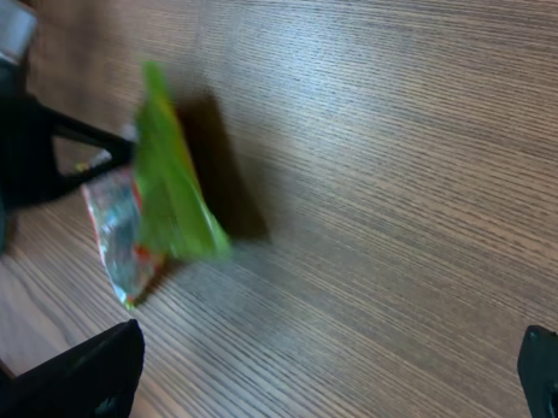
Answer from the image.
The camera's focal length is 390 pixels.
(1) Where's the green packet relative to the claw, left or right?
A: left B: right
Solution: A
(2) How far forward along the approach axis does the green packet sit relative to the gripper's fingertips?
A: 10.1 centimetres B: 18.2 centimetres
Solution: B
